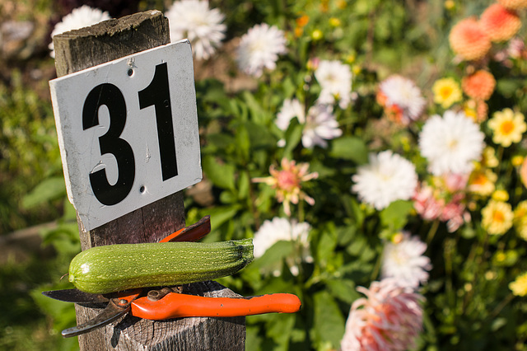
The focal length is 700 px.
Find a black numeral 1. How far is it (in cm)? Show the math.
Pixel: (161, 119)
Edge pixels: (156, 66), (170, 177)
Span in the image = sqrt((170 - 156)**2 + (177 - 66)**2) = 112 px
True span ~ 9.1 cm
Depth = focal length * true span / span in the image = 700 * 9.1 / 112 = 56.9 cm
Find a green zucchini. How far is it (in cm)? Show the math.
Pixel: (156, 264)
Edge pixels: (70, 272), (253, 255)
Span in the image = sqrt((253 - 70)**2 + (272 - 255)**2) = 184 px
True span ~ 14.7 cm
Depth = focal length * true span / span in the image = 700 * 14.7 / 184 = 55.9 cm
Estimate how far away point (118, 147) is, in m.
0.544
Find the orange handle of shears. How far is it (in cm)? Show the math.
Pixel: (213, 306)
Edge pixels: (131, 311), (300, 302)
Span in the image = sqrt((300 - 131)**2 + (311 - 302)**2) = 169 px
True span ~ 13.4 cm
Depth = focal length * true span / span in the image = 700 * 13.4 / 169 = 55.5 cm
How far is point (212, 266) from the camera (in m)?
0.572
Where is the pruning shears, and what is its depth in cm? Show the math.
Pixel: (173, 297)
Edge pixels: (42, 292), (294, 295)
Span in the image = sqrt((294 - 42)**2 + (295 - 292)**2) = 252 px
True span ~ 20.1 cm
Depth = focal length * true span / span in the image = 700 * 20.1 / 252 = 55.8 cm
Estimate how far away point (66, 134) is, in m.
0.506
